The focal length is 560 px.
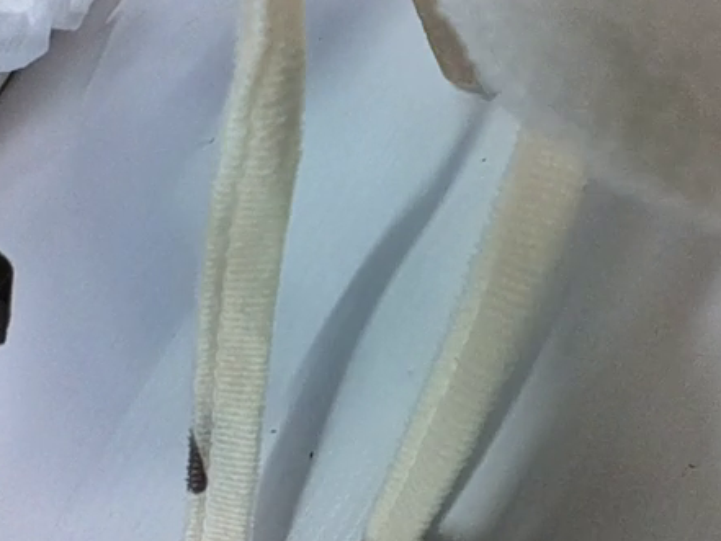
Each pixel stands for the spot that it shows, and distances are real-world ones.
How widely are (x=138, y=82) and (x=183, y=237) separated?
0.282 feet

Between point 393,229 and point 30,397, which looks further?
point 30,397

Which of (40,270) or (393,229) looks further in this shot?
(40,270)

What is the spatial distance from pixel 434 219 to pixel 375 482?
5.7 cm

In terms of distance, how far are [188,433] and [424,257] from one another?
0.222ft

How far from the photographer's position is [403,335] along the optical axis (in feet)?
0.375

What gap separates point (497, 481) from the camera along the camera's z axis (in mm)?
95

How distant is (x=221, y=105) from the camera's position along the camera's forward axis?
169mm

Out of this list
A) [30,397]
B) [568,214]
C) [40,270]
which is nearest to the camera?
[568,214]

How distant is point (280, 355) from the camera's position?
123 mm

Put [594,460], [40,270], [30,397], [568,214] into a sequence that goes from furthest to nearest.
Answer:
[40,270] > [30,397] > [568,214] > [594,460]

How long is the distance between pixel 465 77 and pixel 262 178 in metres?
0.057

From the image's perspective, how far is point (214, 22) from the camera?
19.4 cm

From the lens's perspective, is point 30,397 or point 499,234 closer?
point 499,234

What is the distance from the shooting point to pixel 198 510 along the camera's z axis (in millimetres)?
114

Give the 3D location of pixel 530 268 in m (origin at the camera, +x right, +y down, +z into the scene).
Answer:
(0.034, 0.000, 0.110)

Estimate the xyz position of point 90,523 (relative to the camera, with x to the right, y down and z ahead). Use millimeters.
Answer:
(-70, 65, 123)

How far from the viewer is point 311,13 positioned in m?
0.173

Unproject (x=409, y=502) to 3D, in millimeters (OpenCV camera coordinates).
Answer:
(9, 44, 99)

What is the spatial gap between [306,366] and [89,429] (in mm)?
67

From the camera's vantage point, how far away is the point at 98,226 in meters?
0.168

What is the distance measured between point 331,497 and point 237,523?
0.074 ft

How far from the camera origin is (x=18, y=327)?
0.542 feet
